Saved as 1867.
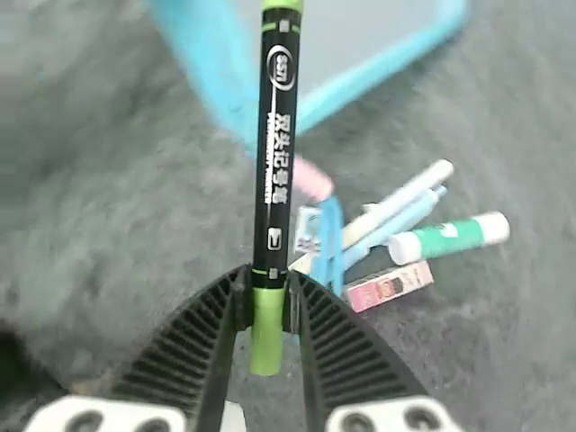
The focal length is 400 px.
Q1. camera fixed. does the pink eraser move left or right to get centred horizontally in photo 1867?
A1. left

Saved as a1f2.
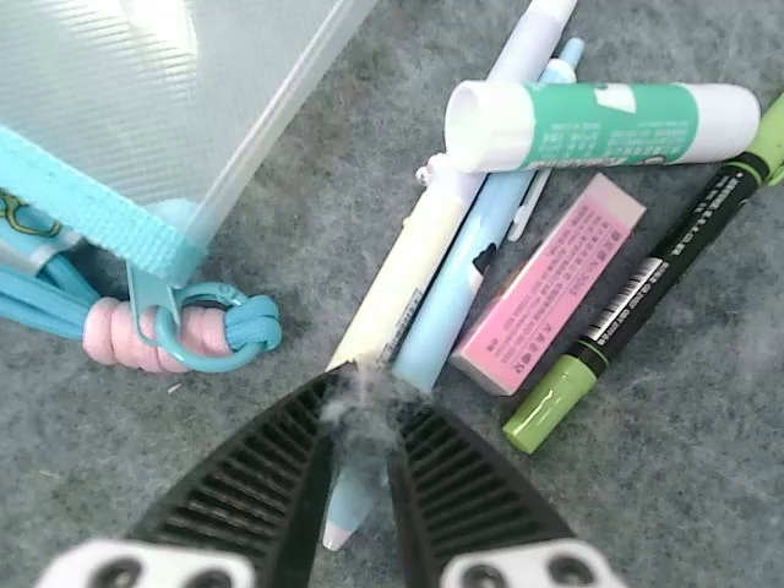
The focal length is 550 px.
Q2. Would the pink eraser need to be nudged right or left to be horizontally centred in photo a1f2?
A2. left

